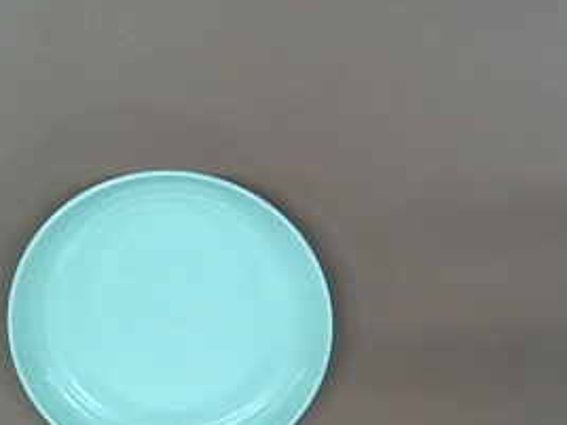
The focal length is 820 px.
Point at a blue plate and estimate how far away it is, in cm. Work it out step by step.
Position in the image: (172, 326)
Opposite edges: (9, 323), (331, 323)
Span in the image = 331 − 9 = 322 px
True span ≈ 19.6 cm
Distance from the camera = focal length × true span ÷ span in the image = 820 × 19.6 ÷ 322 = 49.9 cm
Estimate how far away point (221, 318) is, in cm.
52.3
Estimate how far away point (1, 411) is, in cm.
53.7
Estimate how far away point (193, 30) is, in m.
0.474
